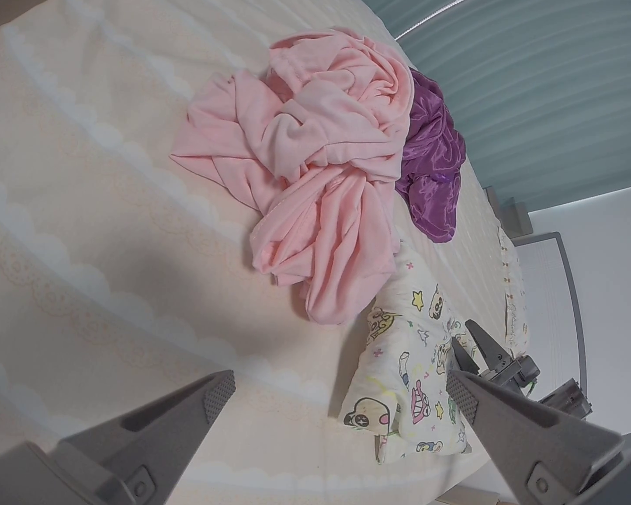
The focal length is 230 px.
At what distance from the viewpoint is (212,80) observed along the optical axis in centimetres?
15.7

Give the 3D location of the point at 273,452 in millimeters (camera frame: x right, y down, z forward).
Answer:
(-35, 144, 129)

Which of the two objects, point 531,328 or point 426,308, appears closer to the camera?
point 426,308

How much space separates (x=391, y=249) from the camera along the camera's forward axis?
0.498 ft

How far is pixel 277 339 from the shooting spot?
6.27 inches

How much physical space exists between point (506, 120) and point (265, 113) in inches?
65.03

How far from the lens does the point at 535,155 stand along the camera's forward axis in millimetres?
1067

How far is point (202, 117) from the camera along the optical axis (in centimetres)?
14.7

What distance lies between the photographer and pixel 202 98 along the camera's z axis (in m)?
0.152

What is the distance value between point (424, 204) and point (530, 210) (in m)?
1.959

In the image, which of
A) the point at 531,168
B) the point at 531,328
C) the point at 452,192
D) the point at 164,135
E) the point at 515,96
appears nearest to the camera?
the point at 164,135

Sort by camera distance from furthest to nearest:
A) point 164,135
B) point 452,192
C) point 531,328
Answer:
point 531,328 > point 452,192 > point 164,135

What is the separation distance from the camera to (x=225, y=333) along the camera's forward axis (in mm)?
138

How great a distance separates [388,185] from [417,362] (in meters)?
0.173

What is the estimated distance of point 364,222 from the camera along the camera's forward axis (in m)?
0.149

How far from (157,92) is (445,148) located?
36.2cm

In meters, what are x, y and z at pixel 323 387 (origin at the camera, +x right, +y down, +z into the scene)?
(0.005, 0.114, 0.172)

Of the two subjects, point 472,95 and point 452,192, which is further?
point 472,95

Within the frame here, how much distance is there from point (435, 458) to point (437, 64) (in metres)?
1.654

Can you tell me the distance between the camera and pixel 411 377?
0.607 feet

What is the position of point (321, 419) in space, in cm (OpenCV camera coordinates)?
(0.3, 14.1, 16.2)

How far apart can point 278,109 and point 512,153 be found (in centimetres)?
180.3

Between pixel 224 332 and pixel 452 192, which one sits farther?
pixel 452 192
